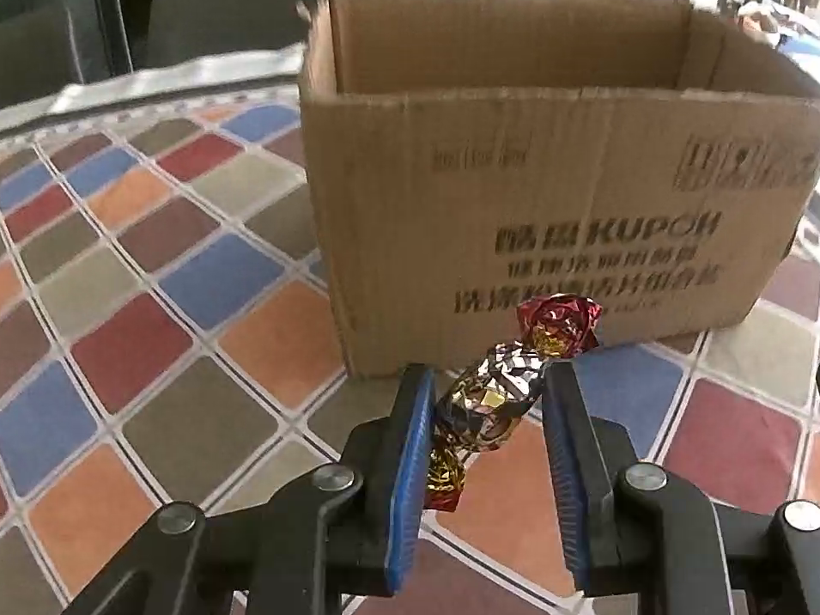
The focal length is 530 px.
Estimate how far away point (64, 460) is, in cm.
18.9
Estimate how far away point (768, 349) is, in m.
0.28
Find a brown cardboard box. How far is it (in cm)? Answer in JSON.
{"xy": [501, 147], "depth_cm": 17.6}
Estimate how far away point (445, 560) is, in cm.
18.5
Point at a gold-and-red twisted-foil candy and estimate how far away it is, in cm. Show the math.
Pixel: (476, 414)
Edge pixels: (468, 367), (523, 415)
Size in pixels = √((523 − 468)² + (415 − 367)²) = 73 px
Physical size ≈ 1.6 cm
Depth = focal length × physical size / size in pixels = 530 × 1.6 / 73 = 11.6 cm
